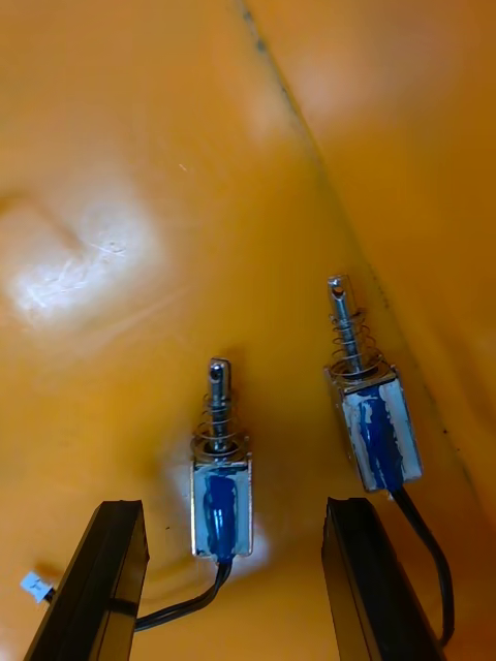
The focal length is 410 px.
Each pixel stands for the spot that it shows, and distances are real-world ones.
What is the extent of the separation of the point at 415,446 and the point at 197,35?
0.107 m

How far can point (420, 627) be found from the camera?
0.066 metres

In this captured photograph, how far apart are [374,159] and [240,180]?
32mm

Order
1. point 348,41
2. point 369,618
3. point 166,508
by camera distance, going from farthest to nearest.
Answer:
point 166,508 > point 348,41 > point 369,618

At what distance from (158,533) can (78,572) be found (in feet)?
0.141

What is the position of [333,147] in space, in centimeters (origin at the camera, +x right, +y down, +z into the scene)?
(2.2, -4.0, 9.3)

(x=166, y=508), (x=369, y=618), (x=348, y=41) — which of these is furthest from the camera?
(x=166, y=508)

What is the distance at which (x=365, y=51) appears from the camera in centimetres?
8.9

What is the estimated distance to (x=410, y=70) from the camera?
0.297ft

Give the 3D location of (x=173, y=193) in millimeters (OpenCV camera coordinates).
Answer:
(-15, -30, 96)

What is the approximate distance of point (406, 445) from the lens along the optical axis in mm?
97

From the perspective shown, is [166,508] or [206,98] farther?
[166,508]

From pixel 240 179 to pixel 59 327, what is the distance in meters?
0.059

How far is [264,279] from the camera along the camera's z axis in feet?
0.330

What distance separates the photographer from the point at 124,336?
10.4 cm

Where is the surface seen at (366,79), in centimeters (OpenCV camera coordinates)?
(2.9, -5.4, 9.0)

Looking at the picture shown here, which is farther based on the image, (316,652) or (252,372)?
(316,652)

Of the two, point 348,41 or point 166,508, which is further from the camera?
point 166,508

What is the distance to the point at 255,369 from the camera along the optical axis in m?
0.106

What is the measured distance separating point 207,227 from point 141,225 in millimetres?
16

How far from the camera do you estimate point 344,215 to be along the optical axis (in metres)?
0.097

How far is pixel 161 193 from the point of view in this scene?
9.6 centimetres

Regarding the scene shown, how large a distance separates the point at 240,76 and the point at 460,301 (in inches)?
2.96
